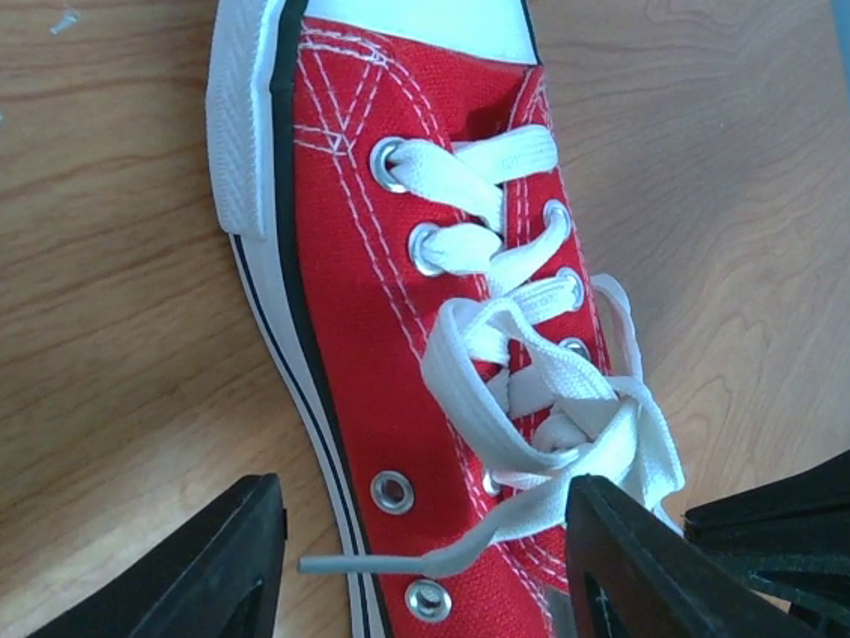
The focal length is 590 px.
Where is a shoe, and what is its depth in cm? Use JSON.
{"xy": [391, 203], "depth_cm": 10.4}
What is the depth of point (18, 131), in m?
0.10
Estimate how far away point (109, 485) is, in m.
0.11
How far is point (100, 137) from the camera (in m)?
0.11
